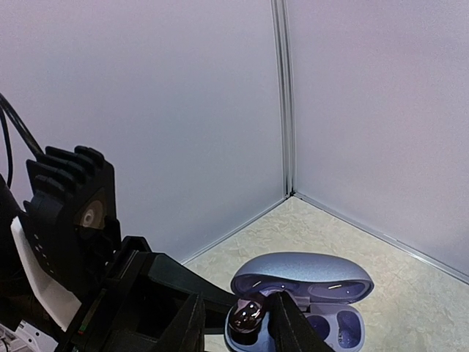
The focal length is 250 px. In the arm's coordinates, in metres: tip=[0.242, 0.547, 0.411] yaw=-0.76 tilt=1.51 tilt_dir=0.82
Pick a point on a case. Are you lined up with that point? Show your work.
Case: at (323, 282)
Going straight down, the gripper lands at: (238, 305)
Error right in the picture ~ 0.035 m
Error up in the picture ~ 0.000 m
Picture right, in the arm's axes = (cos(yaw), sin(yaw)) = (cos(-0.76), sin(-0.76)) = (0.725, -0.689)
Picture up, in the arm's axes = (-sin(yaw), cos(yaw)) = (0.689, 0.725)
Move = error right * picture right + error up * picture up = 0.035 * (0.725, -0.689) + 0.000 * (0.689, 0.725) = (0.025, -0.024) m
Goal = tip + move = (0.242, 0.547) + (0.025, -0.024) = (0.267, 0.523) m
Distance to move = sqrt(0.025**2 + (-0.024)**2) = 0.035 m
Lined up (within 0.02 m)? 0.035 >= 0.02, so no
